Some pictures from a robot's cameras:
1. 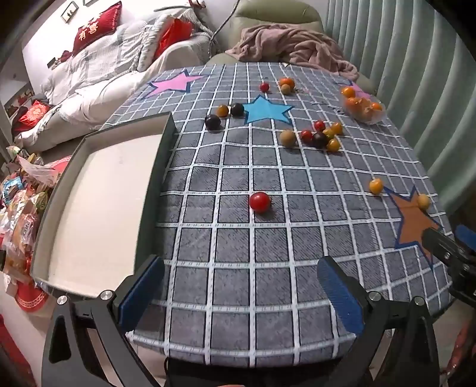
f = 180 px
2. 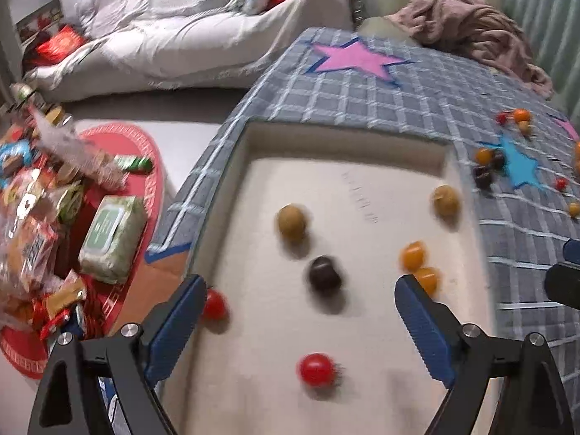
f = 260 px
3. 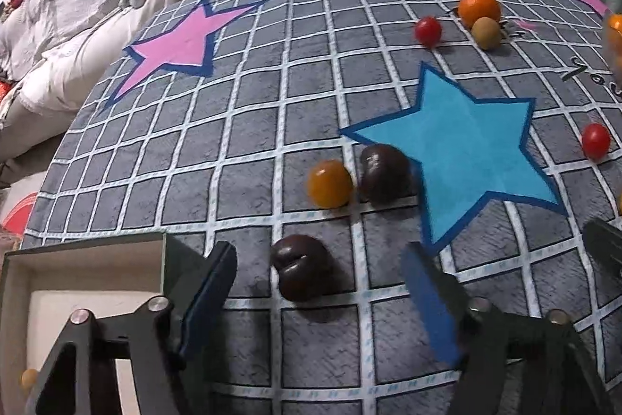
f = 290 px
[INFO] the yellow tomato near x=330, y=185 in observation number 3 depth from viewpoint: 5.2 inches
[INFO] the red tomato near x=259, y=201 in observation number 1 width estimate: 0.9 inches
